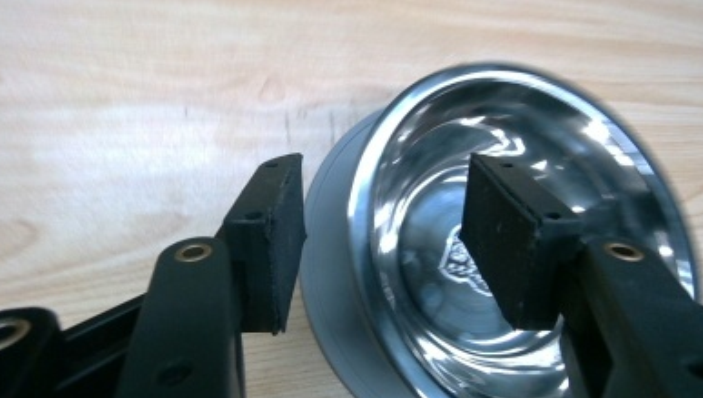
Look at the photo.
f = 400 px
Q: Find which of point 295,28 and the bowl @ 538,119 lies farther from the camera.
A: point 295,28
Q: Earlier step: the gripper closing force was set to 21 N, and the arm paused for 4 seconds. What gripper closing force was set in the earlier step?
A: The gripper closing force was set to 21 N.
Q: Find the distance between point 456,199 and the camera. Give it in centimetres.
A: I'd say 17.5 centimeters.
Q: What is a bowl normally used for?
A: A bowl is normally used for holding food or liquids.
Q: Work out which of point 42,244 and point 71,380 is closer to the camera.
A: Closer: point 71,380
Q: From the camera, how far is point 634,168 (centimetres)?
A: 14.9 centimeters.
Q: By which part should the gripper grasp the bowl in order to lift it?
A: Rim
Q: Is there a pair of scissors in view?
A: No, there is not.
